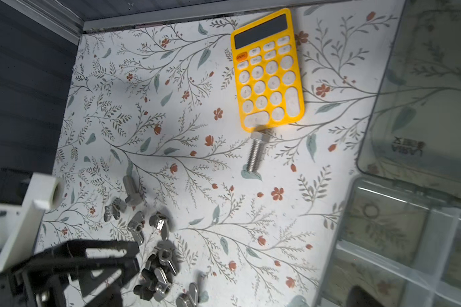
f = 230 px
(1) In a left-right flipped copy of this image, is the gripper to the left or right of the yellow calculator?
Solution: right
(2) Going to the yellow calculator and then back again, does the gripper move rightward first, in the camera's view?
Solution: yes
